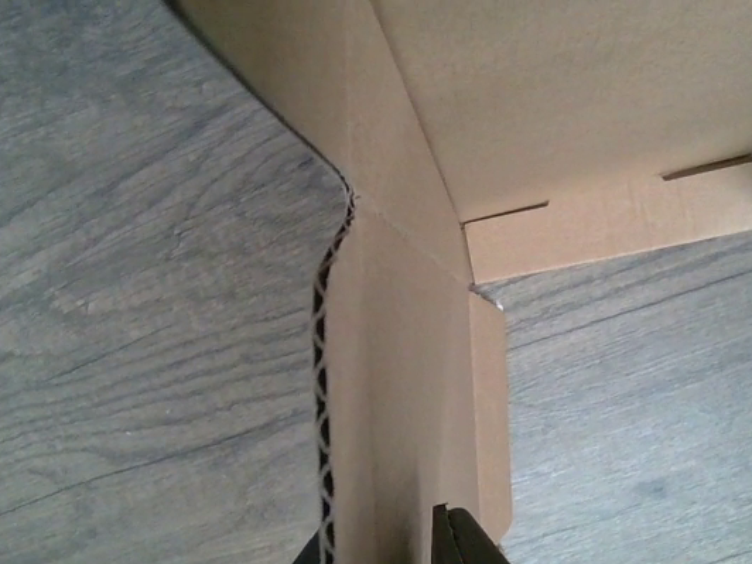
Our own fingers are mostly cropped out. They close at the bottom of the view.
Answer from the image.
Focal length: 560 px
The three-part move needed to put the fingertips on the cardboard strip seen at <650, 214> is 4.3 inches to the right, 0.8 inches up and 6.6 inches forward.
